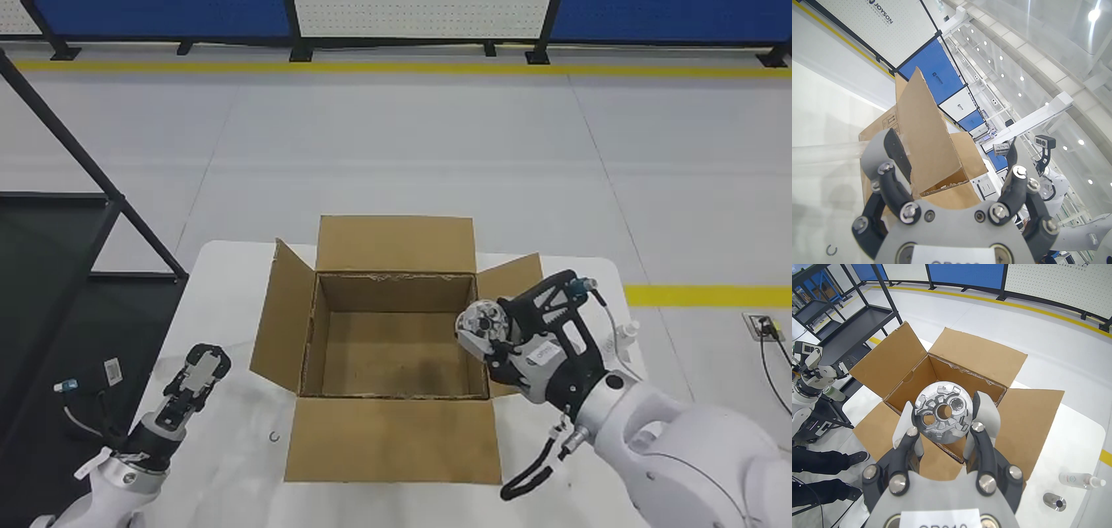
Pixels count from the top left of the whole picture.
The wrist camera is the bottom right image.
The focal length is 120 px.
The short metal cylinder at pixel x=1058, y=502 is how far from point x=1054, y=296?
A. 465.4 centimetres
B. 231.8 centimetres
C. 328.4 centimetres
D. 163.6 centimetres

B

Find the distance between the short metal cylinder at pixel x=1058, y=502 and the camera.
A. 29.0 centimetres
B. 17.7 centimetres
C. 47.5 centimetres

A

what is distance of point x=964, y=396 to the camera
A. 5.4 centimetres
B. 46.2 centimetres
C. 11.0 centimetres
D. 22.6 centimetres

C

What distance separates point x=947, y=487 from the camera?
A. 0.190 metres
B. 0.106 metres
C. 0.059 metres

C

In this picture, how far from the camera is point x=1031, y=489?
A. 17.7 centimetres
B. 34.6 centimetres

B

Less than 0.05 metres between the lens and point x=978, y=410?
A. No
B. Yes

A

